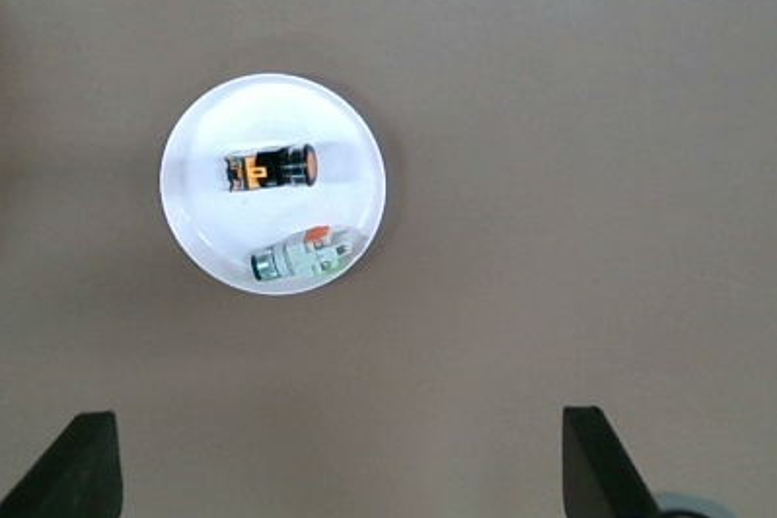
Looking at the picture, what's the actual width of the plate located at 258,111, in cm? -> I'd estimate 18.3 cm.
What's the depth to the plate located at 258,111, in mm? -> 616 mm from the camera.
